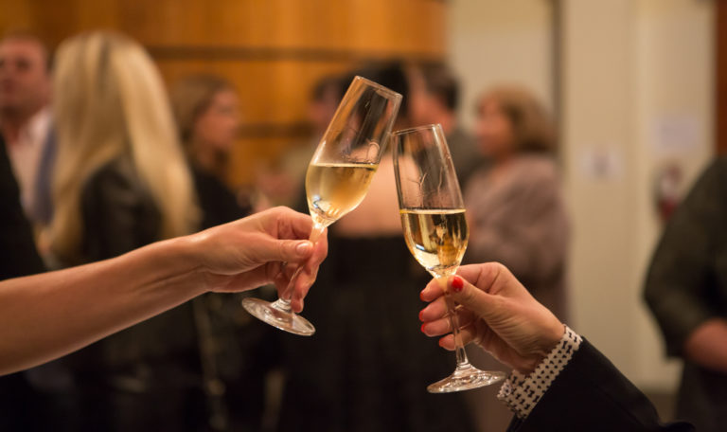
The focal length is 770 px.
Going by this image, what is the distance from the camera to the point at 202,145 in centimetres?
330

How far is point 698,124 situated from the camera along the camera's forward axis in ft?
18.1

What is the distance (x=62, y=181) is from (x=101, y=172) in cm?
16

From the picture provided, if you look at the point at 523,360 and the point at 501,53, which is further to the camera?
the point at 501,53

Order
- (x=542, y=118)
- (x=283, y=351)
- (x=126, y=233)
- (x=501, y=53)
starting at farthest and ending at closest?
1. (x=501, y=53)
2. (x=542, y=118)
3. (x=283, y=351)
4. (x=126, y=233)

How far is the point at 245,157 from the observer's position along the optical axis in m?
4.73

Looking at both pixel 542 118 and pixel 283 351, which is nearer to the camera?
pixel 283 351

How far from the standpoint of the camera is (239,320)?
290 centimetres

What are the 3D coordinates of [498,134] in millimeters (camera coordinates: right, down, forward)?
(690, -419, 3928)

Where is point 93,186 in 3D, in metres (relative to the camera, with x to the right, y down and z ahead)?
(-0.89, -0.10, 2.53)

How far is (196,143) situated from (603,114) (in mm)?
3369

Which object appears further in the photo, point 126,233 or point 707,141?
point 707,141

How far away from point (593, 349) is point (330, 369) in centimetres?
189

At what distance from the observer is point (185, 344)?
103 inches

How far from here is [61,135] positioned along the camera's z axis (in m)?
2.68

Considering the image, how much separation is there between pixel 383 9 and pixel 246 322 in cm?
287

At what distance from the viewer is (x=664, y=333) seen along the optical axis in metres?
1.99

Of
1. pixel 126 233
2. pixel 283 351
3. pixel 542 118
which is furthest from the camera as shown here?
pixel 542 118

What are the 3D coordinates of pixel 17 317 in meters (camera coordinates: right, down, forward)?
(-0.55, 0.16, 1.23)

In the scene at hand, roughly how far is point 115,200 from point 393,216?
1020 millimetres

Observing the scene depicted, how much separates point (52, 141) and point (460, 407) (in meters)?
1.91

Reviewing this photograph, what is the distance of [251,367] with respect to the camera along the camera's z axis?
3.13m

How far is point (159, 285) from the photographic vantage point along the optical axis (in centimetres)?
125
